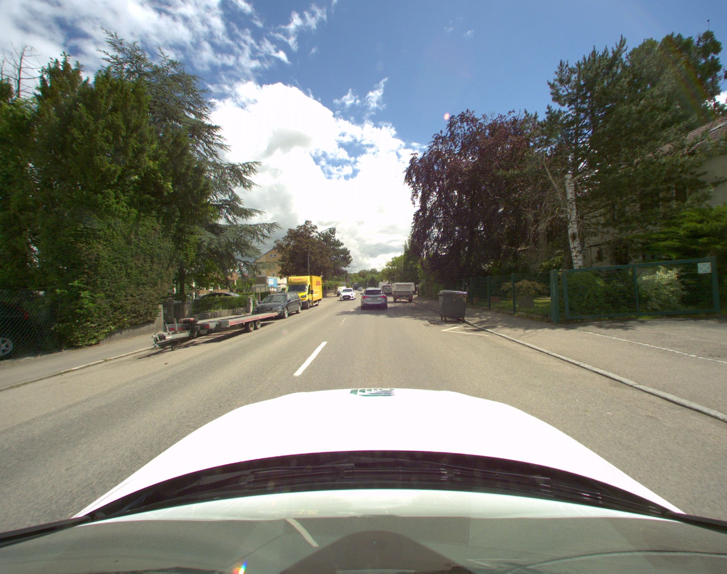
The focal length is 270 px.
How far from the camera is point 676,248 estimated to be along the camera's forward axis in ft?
30.8

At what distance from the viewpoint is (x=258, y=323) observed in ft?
37.0

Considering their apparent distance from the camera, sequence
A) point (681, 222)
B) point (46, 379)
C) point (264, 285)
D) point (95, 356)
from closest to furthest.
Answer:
point (46, 379) → point (95, 356) → point (681, 222) → point (264, 285)

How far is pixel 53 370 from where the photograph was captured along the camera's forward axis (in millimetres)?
5994

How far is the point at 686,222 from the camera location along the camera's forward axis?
9.37 m

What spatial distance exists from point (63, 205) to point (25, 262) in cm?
301

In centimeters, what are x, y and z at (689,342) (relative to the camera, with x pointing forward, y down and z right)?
(560, 117, 661)

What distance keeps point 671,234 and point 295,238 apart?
40.8 meters

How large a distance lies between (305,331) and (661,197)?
1909 centimetres

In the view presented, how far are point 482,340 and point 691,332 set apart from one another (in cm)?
452

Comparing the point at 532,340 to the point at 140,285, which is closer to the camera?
the point at 532,340

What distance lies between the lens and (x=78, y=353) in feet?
24.7

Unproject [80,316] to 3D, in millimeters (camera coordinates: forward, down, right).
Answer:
(8144, 912, -8639)

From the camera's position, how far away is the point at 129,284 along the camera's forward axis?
9.43 meters

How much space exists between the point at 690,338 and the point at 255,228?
54.0 feet

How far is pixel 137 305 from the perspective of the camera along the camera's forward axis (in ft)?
32.6

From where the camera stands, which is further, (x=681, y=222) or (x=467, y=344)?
(x=681, y=222)

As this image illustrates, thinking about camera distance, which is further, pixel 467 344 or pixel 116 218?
pixel 116 218

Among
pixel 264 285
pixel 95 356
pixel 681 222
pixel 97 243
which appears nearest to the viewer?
pixel 95 356

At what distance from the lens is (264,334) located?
968 cm

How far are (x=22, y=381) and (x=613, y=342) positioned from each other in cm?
1228

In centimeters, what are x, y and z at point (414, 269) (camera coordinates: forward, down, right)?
(4230, -250, 717)

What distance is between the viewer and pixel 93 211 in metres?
8.08
